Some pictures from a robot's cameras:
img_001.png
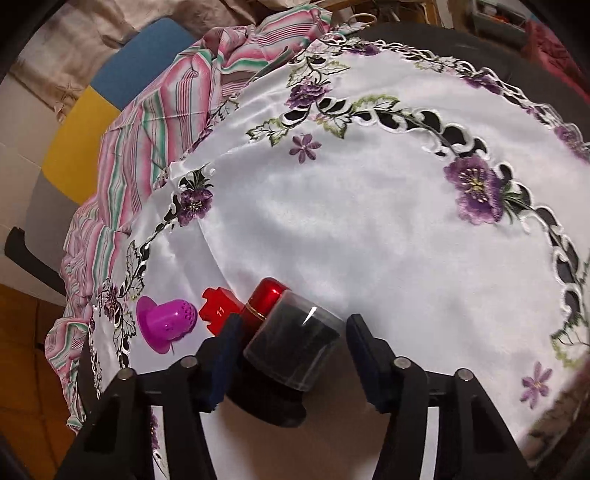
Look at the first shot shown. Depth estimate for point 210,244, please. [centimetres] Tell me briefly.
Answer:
Roughly 20.8 centimeters from the viewpoint.
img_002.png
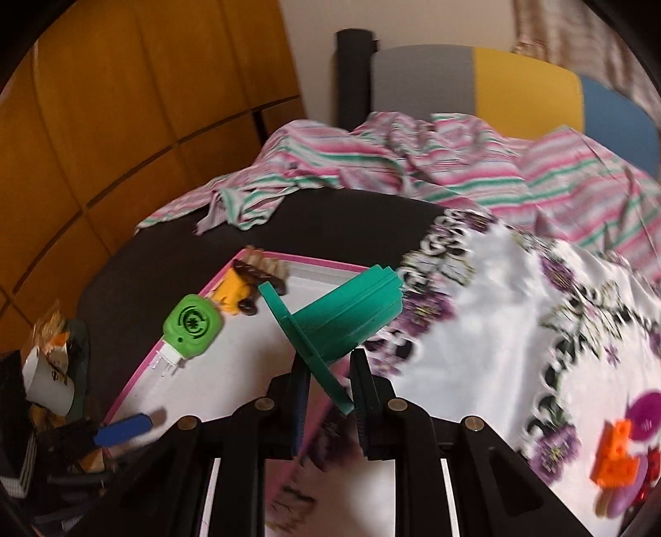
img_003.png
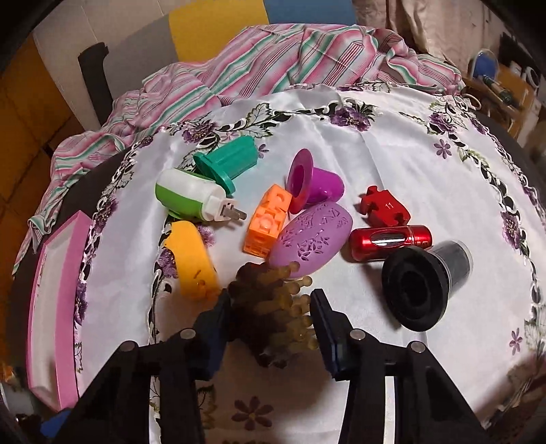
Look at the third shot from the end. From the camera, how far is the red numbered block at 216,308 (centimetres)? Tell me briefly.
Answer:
I'd estimate 16.7 centimeters.
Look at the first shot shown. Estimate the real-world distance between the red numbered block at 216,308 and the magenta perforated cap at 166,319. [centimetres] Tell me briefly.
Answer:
I get 5.1 centimeters.
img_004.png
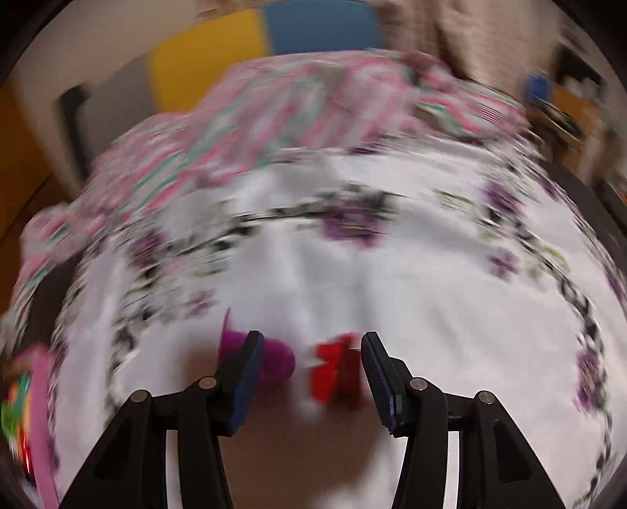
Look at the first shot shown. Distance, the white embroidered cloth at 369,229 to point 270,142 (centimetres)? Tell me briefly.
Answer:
I get 13.0 centimeters.
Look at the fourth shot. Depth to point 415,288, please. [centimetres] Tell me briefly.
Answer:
16.8 centimeters.
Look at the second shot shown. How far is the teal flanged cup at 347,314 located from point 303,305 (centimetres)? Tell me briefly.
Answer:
Approximately 15.5 centimeters.
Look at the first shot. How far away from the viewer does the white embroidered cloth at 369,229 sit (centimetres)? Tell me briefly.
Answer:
14.9 centimeters, roughly.
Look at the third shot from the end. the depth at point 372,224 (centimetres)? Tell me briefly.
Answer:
34.2 centimeters, roughly.
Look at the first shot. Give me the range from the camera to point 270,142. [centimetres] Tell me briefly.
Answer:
Somewhere near 20.0 centimeters.
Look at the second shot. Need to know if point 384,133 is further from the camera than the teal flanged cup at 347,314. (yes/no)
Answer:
Yes.
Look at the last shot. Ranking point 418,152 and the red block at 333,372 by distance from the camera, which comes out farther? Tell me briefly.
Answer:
Point 418,152 sits farther back.
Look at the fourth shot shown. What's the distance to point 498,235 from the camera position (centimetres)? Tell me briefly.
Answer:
Roughly 16.8 centimeters from the viewpoint.
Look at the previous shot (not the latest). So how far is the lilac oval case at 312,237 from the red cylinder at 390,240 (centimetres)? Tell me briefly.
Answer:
roughly 6.1 centimeters
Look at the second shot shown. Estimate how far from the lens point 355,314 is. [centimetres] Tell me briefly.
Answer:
Its depth is about 11.2 centimeters.
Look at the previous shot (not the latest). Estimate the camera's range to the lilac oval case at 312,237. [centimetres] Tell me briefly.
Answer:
Approximately 14.3 centimeters.
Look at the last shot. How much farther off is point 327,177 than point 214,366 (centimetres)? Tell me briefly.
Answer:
Just about 7.6 centimeters.
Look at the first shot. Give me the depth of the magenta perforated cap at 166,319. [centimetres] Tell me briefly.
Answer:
It's about 16.8 centimeters away.
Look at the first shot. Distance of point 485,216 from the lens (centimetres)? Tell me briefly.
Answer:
It's about 11.0 centimeters away.
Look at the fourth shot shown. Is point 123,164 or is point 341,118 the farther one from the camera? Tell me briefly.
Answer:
I think point 123,164.
